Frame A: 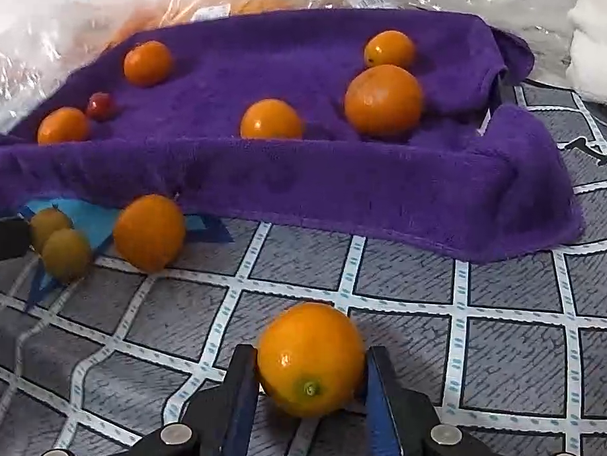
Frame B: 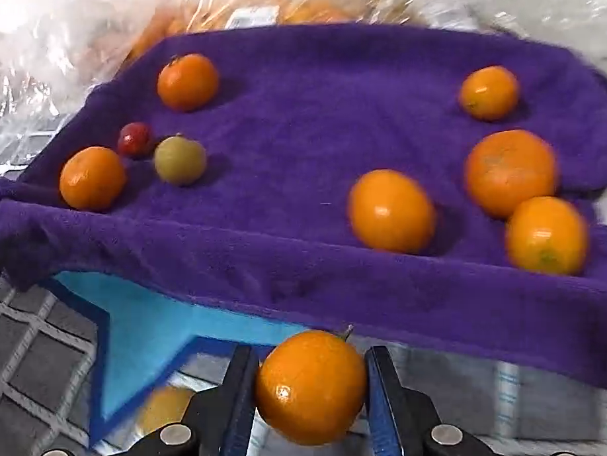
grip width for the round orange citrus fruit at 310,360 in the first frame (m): 0.030
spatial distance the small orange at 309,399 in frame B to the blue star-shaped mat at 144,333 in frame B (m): 0.098
